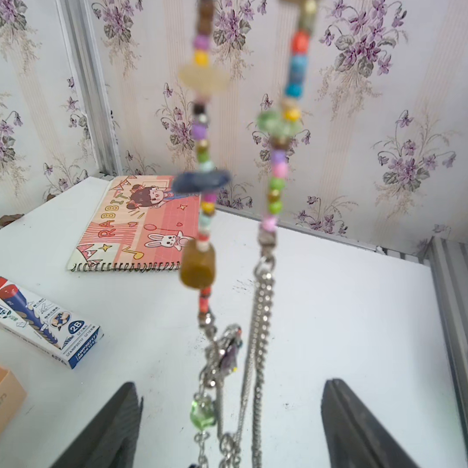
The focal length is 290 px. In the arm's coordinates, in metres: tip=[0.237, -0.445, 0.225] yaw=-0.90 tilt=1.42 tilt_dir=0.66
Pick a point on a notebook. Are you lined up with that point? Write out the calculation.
Notebook: pixel (137, 234)
Going straight down, the gripper lands: below the image
Offset right in the image ≈ -0.156 m
Offset up in the image ≈ 0.349 m
Image right, in the arm's axes = (cos(yaw), sin(yaw)) = (cos(-0.90), sin(-0.90)) = (0.622, -0.783)
Image up, in the arm's axes = (-sin(yaw), cos(yaw)) = (0.783, 0.622)
Move = offset right · image right + offset up · image up = -0.156 · (0.622, -0.783) + 0.349 · (0.783, 0.622) = (0.176, 0.339) m
Target = tip + move = (0.237, -0.445) + (0.176, 0.339) = (0.413, -0.106) m
Length of the move = √(0.176² + 0.339²) = 0.382 m
Lined up (within 0.02 m)? 0.382 ≥ 0.02, so no
